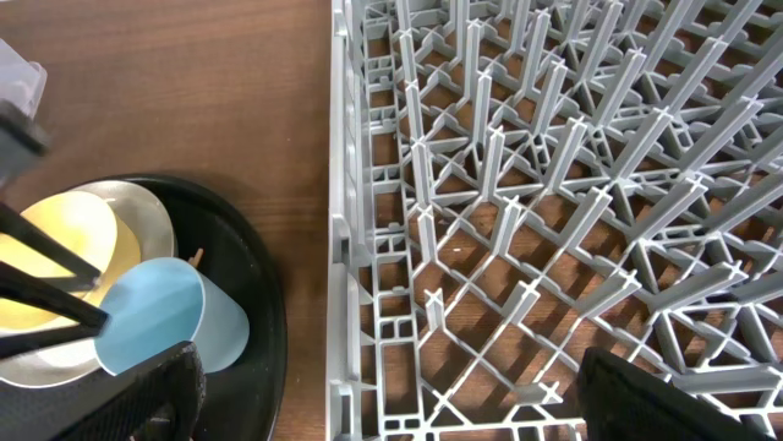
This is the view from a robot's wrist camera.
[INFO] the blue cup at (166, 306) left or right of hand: Left.
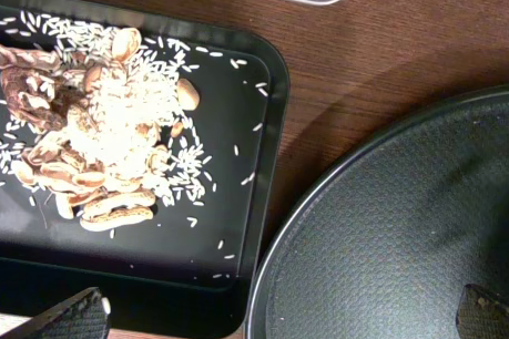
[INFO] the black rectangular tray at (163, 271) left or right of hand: Left.
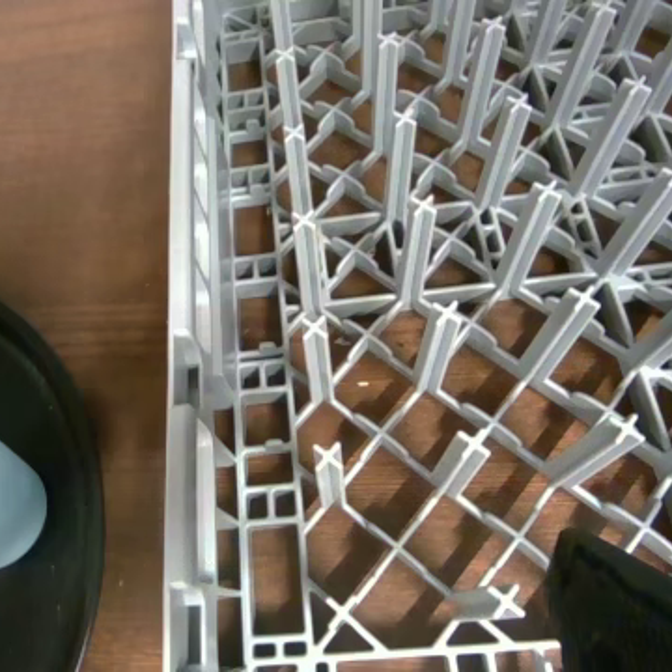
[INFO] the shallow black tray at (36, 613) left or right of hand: Left.
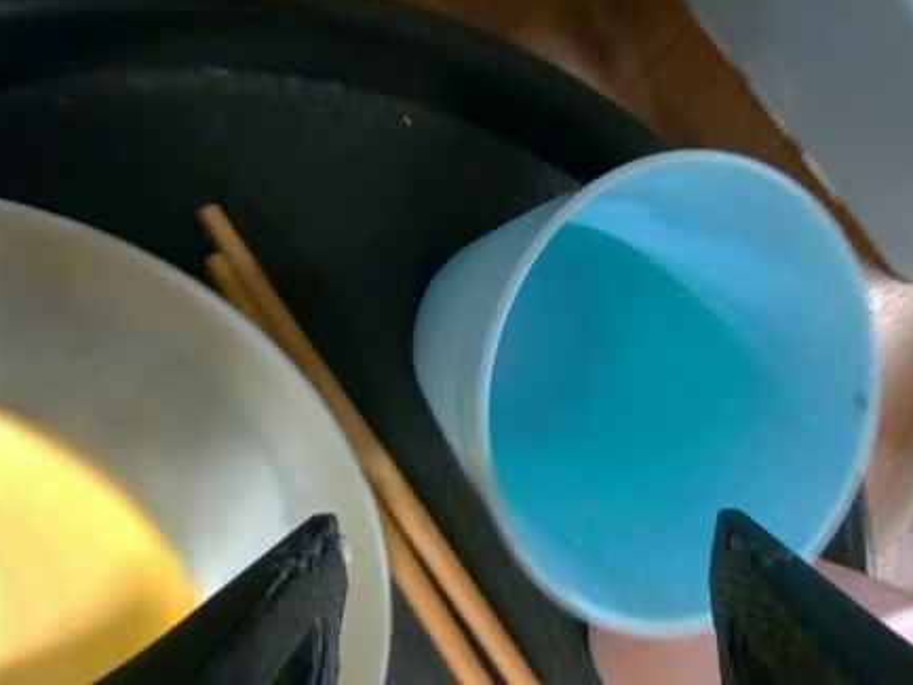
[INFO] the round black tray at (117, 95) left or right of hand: Left.
